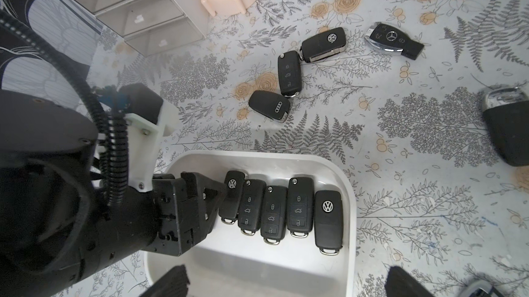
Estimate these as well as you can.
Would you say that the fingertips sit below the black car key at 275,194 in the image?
yes
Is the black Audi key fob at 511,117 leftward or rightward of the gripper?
right
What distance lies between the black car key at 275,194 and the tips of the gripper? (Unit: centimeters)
17.5
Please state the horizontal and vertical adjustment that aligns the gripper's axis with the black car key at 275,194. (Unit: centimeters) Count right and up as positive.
[-1.5, -6.9]
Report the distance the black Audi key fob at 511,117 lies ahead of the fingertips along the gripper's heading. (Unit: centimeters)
14.8
